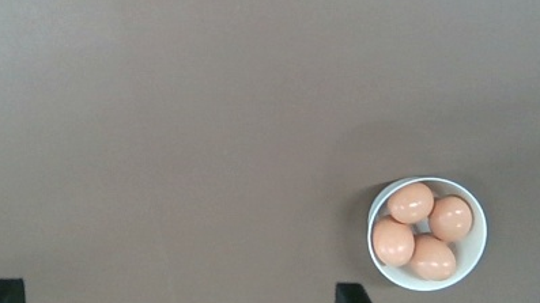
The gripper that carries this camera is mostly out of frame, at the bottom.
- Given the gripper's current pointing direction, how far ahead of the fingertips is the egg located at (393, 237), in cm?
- Still 34.2 centimeters.
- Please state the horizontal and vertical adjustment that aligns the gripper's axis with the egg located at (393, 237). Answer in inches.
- It's 7.3 inches to the right and 4.5 inches down.
